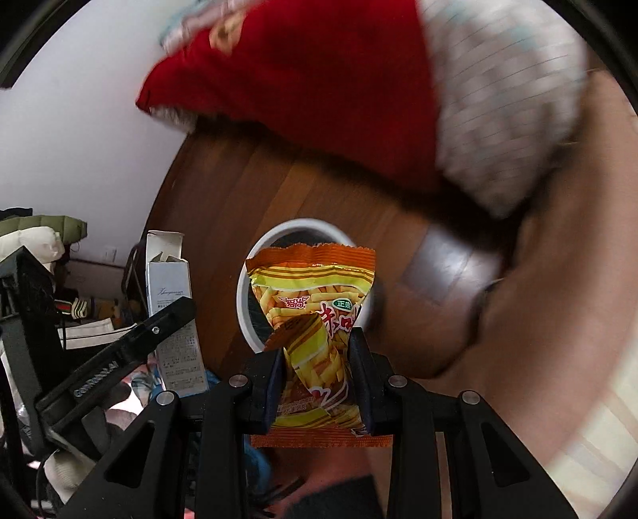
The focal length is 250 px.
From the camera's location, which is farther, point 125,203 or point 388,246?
point 125,203

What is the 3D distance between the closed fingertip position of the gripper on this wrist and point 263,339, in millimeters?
323

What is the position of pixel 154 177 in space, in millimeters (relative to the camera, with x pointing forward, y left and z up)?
(1124, 942, 546)

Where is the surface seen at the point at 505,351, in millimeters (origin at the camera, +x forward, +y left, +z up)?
(181, -186, -78)

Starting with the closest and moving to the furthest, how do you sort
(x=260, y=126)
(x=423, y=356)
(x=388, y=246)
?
(x=423, y=356)
(x=388, y=246)
(x=260, y=126)

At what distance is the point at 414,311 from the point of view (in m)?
0.540

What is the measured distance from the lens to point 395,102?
0.265 meters

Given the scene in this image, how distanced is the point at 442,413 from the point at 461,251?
0.533 meters

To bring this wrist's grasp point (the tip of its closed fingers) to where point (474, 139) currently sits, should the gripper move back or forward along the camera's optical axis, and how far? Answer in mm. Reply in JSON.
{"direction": "forward", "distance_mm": 94}

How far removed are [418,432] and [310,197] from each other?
717mm

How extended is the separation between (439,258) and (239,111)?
67.3 cm

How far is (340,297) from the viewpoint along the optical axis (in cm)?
11.6

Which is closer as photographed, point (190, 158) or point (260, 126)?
point (260, 126)

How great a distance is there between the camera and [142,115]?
0.854 meters

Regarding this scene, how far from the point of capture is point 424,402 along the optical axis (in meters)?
0.062

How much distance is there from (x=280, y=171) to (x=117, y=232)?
1.095 meters

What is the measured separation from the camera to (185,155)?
118.5 cm

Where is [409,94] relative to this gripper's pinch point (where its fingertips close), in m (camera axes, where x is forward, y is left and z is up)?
(0.109, -0.116, 0.262)

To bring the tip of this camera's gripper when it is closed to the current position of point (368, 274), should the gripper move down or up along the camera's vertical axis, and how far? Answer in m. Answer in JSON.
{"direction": "up", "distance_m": 0.035}

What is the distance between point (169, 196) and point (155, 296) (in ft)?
4.485

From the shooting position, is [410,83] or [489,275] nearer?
[410,83]

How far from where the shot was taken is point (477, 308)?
0.465 meters

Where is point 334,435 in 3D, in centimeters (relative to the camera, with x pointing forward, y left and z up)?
(10.0, -0.9, -7.9)

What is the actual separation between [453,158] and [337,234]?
0.690 feet

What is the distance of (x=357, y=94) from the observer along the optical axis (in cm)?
29.2

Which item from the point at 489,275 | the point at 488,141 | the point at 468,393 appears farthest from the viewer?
the point at 489,275

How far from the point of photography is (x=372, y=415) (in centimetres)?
6.5
